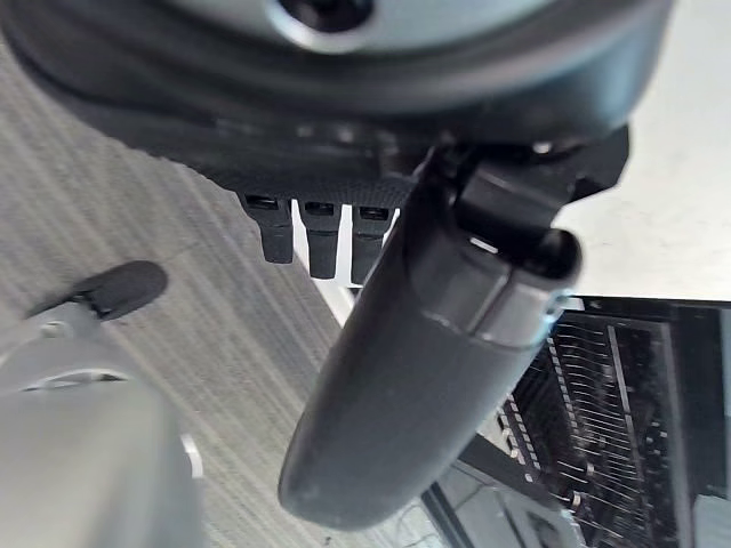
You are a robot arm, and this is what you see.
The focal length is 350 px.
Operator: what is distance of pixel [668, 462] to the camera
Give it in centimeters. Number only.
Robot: 38.6
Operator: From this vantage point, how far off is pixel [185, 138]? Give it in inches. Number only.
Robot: 2.1
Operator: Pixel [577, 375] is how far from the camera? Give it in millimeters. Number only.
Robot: 423
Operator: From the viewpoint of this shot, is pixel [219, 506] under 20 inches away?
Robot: nope
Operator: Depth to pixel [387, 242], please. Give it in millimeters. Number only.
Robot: 63
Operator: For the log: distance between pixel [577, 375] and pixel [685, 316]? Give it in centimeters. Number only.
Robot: 16.3
